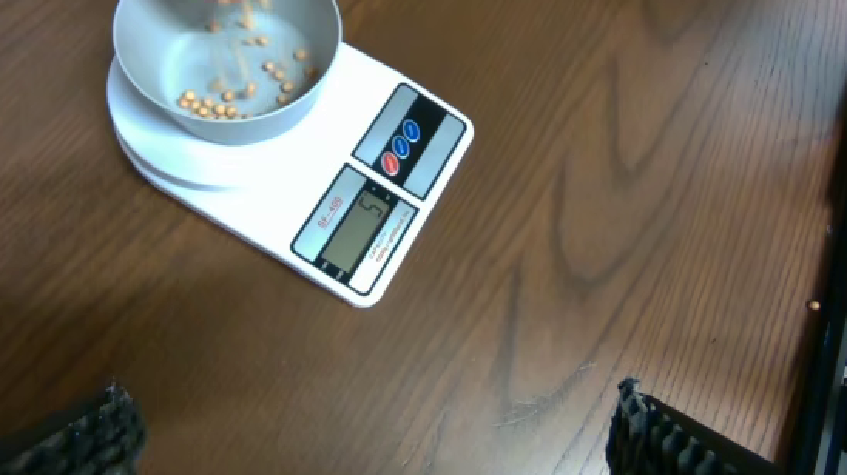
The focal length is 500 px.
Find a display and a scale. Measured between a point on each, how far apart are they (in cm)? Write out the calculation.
Display: at (357, 229), depth ≈ 31.0 cm
Scale: at (323, 192), depth ≈ 31.1 cm
Gap in the image plane ≈ 3.1 cm
Depth gap = 31.1 - 31.0 = 0.1 cm
Straight-line distance = √(gap in the image plane² + depth gap²) = √(3.1² + 0.1²) = 3.1 cm
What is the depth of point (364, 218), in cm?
31.3
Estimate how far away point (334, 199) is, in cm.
31.1
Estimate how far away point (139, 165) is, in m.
0.304
